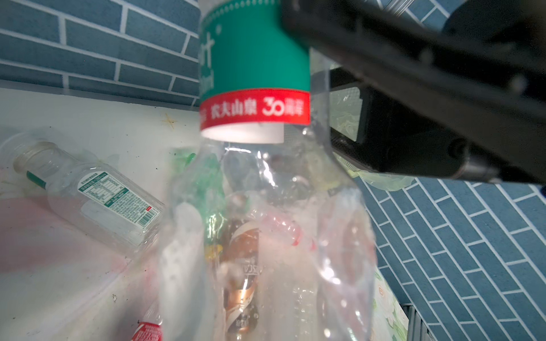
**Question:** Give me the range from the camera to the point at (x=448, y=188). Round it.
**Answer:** 52 centimetres

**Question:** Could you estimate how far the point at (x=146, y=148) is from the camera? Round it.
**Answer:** 32 centimetres

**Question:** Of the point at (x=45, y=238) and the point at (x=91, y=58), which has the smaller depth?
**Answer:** The point at (x=45, y=238)

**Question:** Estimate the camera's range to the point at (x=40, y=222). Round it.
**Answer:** 21 centimetres

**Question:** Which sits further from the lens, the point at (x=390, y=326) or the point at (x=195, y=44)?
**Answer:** The point at (x=390, y=326)

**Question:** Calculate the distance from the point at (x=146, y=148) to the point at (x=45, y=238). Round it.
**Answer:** 17 centimetres

